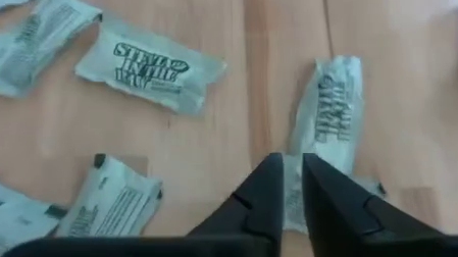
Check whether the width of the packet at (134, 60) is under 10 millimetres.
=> No.
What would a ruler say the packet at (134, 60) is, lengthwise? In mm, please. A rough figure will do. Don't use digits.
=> Fifty-three millimetres.
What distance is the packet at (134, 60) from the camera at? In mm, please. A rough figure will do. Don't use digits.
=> One hundred forty-six millimetres.
